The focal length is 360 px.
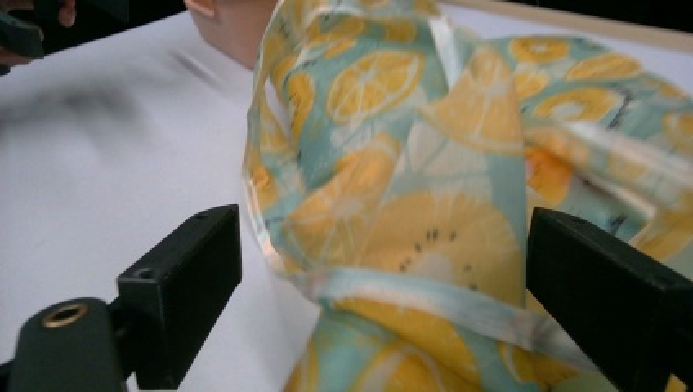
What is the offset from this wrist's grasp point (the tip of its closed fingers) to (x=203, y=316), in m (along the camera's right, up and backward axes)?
(-0.041, -0.020, 0.033)

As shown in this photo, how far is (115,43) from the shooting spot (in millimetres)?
478

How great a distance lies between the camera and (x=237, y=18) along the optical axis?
33.3 cm

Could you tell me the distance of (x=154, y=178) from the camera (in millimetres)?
258

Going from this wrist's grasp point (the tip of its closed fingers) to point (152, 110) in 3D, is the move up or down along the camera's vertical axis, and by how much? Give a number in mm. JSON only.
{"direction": "up", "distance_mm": 87}

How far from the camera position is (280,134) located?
0.20 metres

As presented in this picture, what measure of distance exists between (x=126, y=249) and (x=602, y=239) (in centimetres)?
23.3

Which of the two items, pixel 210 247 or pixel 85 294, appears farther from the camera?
pixel 85 294

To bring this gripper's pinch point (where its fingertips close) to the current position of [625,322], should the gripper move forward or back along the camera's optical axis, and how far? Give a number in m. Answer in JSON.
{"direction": "back", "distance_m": 0.046}

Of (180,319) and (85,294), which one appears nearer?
(180,319)

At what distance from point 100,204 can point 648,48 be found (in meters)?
0.49

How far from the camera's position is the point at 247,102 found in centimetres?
31.6

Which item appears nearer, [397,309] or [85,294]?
[397,309]

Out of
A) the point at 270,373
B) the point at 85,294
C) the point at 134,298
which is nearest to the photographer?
the point at 134,298

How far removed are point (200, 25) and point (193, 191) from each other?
278 mm

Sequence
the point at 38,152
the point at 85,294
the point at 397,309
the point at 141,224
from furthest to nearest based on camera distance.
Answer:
the point at 38,152 > the point at 141,224 > the point at 85,294 > the point at 397,309

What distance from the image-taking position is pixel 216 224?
3.35 inches

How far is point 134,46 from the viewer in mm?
460

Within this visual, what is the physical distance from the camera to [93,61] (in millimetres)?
444

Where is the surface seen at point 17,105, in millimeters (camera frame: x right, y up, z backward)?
(-356, 98, -382)

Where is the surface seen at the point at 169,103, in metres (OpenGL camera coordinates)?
(-0.168, 0.088, -0.336)

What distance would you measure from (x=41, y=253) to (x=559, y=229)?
27.4cm

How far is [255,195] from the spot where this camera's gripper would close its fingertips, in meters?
0.12

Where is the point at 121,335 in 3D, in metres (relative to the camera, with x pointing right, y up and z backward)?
(-0.038, -0.024, -0.060)

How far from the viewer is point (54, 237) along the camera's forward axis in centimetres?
22.7

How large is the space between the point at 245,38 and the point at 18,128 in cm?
23.8

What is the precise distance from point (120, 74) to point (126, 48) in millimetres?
81
